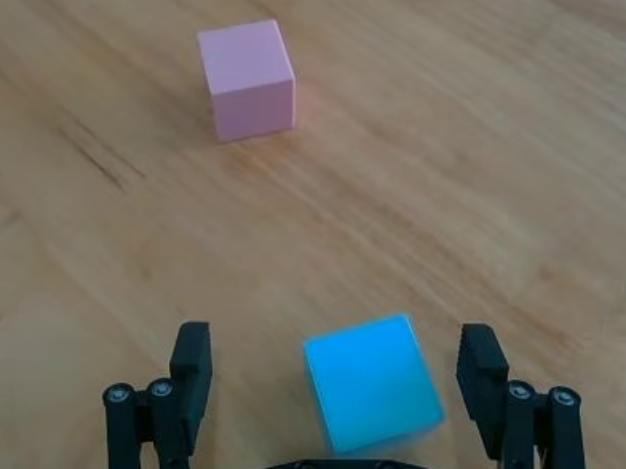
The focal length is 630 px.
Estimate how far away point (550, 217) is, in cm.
22.4
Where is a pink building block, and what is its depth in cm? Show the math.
Location: (251, 82)
Opposite edges: (239, 25), (261, 133)
Span in pixels = sqrt((261 - 239)^2 + (133 - 25)^2) = 110 px
Real span ≈ 4.1 cm
Distance = focal length * real span / span in pixels = 630 * 4.1 / 110 = 23.5 cm
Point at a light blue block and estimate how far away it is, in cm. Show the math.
Location: (376, 391)
Opposite edges: (357, 325), (390, 440)
Span in pixels = sqrt((390 - 357)^2 + (440 - 325)^2) = 120 px
Real span ≈ 3.1 cm
Distance = focal length * real span / span in pixels = 630 * 3.1 / 120 = 16.3 cm
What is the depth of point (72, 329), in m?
0.204
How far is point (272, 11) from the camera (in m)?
0.278
